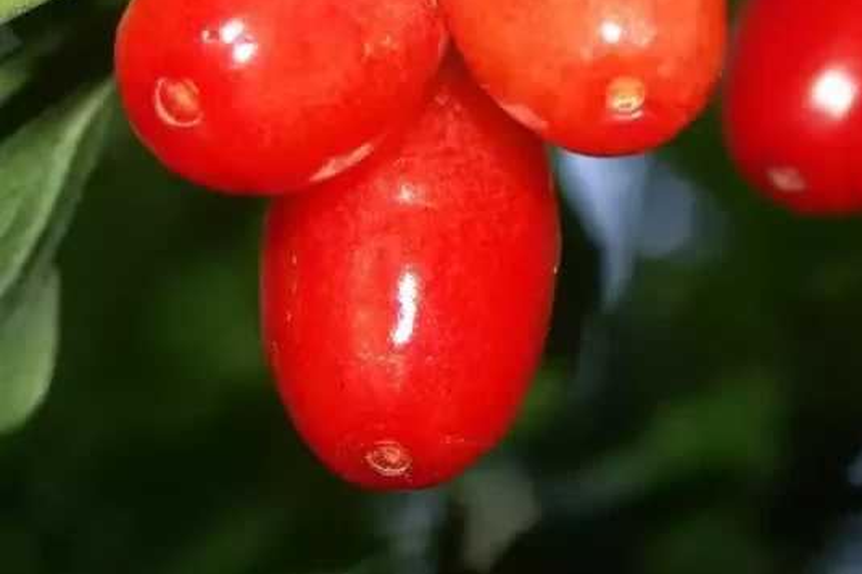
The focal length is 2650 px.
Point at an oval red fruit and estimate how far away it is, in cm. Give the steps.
Position in the image: (416, 292)
Endpoints: (352, 479), (480, 89)
Size in pixels = √((480 − 352)² + (479 − 89)²) = 410 px
True size ≈ 1.7 cm
Depth = focal length × true size ÷ size in pixels = 2650 × 1.7 ÷ 410 = 11.0 cm
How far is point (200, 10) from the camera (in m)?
0.10
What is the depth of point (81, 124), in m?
0.13
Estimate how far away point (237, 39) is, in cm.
9.8
